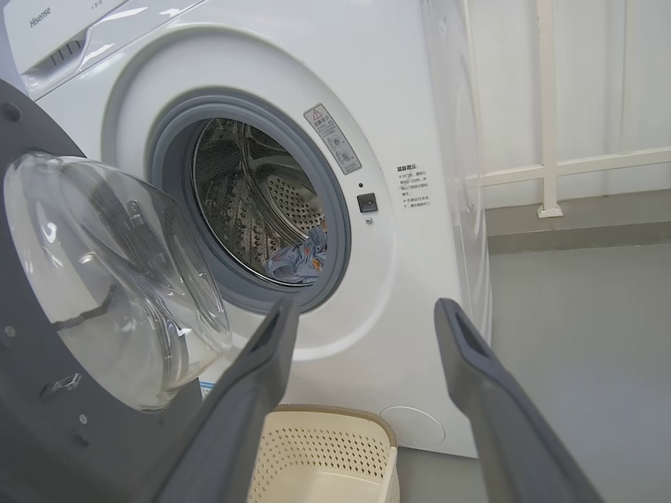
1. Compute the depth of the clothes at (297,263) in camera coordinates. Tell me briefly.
Roughly 67.1 cm from the viewpoint.
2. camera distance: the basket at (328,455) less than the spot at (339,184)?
no
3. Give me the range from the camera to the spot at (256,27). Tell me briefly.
Maybe 35.1 cm.
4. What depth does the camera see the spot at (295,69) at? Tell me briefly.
36.9 cm.
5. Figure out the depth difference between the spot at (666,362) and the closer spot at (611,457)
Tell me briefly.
Roughly 11.5 cm farther from the camera.
